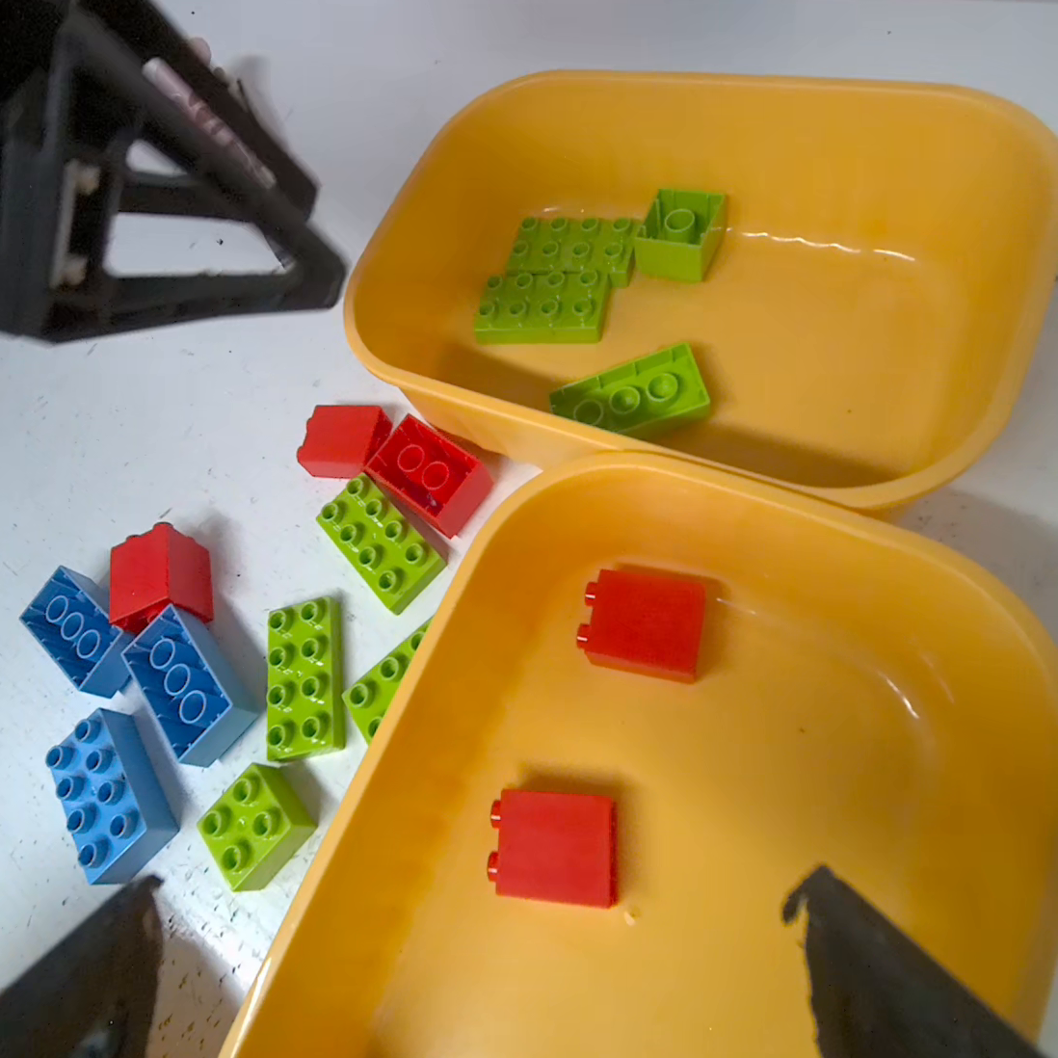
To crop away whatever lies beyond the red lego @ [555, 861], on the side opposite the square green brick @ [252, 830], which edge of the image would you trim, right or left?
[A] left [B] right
B
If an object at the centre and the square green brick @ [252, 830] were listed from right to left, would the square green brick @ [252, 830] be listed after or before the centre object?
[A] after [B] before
A
